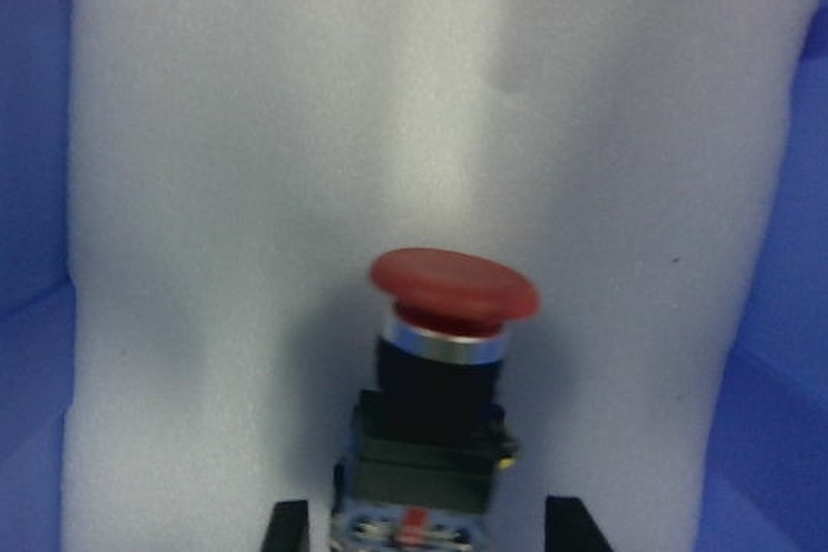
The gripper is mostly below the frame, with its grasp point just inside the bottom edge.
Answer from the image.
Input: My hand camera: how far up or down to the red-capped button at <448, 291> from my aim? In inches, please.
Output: 2.1 inches up
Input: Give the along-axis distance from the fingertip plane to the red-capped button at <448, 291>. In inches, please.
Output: approximately 0.2 inches
